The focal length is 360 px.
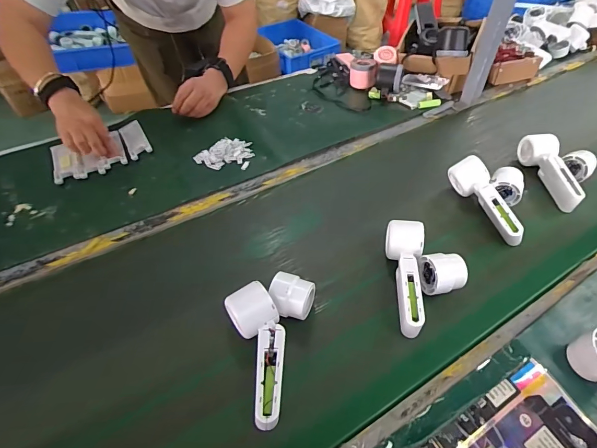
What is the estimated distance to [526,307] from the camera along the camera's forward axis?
46.0 centimetres

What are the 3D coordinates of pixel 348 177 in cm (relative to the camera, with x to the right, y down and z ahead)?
(9.3, -8.4, 66.2)

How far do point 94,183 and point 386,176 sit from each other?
1.777 ft

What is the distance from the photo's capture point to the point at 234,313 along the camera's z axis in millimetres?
439

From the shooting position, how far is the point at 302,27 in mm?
2424

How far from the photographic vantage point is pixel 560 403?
0.378m

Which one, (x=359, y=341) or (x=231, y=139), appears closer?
(x=359, y=341)

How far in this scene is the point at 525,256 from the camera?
0.526 meters

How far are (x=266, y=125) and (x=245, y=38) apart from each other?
0.265 meters

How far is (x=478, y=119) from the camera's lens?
0.784 meters

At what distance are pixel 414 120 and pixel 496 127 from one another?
18.3cm

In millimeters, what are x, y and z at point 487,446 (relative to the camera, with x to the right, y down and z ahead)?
(195, 229, 350)

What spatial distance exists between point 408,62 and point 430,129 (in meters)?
0.183

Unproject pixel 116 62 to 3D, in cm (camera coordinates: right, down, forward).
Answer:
(-89.8, -79.7, 188.9)

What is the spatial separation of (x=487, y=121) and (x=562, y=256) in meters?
0.377

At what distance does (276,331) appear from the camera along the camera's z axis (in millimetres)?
416

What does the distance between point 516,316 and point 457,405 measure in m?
0.155

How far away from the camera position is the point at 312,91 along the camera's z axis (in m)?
0.859

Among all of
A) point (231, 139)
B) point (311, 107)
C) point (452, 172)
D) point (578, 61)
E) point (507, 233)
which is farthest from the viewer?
point (578, 61)

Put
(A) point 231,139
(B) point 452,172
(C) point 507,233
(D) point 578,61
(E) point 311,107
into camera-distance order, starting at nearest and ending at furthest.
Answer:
(C) point 507,233 → (B) point 452,172 → (A) point 231,139 → (E) point 311,107 → (D) point 578,61

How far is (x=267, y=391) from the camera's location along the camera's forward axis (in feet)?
1.258

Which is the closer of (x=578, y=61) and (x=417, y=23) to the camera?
(x=417, y=23)

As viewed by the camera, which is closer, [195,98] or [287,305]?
[287,305]
